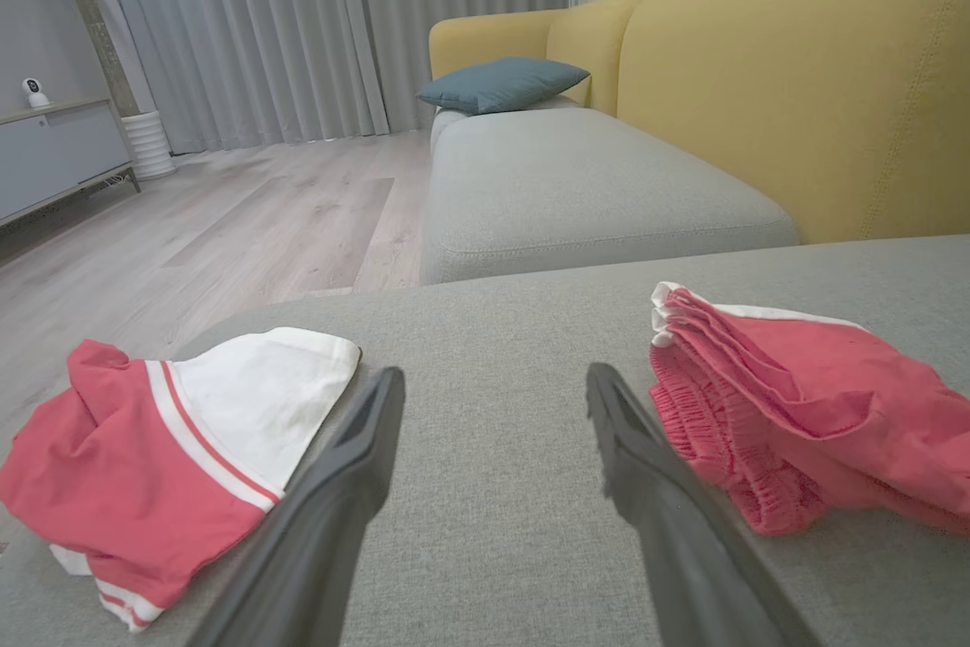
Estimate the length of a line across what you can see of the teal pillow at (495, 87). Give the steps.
Physical size ≈ 54.7 cm
Edges: (432, 104), (575, 67)
Size in the image = √((575 − 432)² + (104 − 67)²) = 148 px
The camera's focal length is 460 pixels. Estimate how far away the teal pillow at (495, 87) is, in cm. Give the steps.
Distance from the camera = focal length × physical size / size in the image = 460 × 54.7 / 148 = 170.0 cm
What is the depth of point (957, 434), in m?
0.19
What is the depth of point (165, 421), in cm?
27.9
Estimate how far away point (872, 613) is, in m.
0.19
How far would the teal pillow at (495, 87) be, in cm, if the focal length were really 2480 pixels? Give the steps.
Distance from the camera = focal length × physical size / size in the image = 2480 × 54.7 / 148 = 916.6 cm
